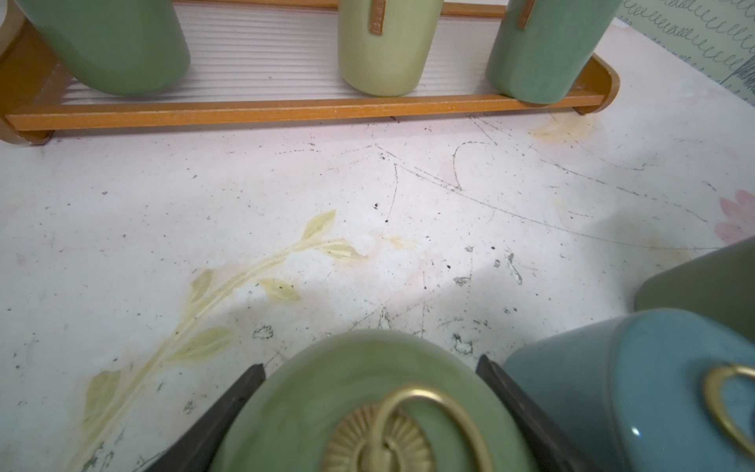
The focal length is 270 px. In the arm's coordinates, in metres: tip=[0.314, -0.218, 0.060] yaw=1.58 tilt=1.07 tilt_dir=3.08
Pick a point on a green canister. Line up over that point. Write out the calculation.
Green canister: at (551, 32)
Going straight down, the gripper lands at: (359, 391)
Gap right in the image ≈ 0.131 m
Gap up in the image ≈ 0.217 m
Image right, in the arm's axes = (cos(yaw), sin(yaw)) = (cos(1.58), sin(1.58)) = (-0.009, 1.000)
Image up, in the arm's axes = (-sin(yaw), cos(yaw)) = (-1.000, -0.009)
Move = gap right × image right + gap up × image up = 0.131 × (-0.009, 1.000) + 0.217 × (-1.000, -0.009) = (-0.218, 0.129) m
Goal = tip + move = (0.314, -0.218) + (-0.218, 0.129) = (0.096, -0.089) m
Distance to move = √((-0.218)² + 0.129²) = 0.253 m
Lined up before the move (within 0.02 m)? 0.253 ≥ 0.02, so no
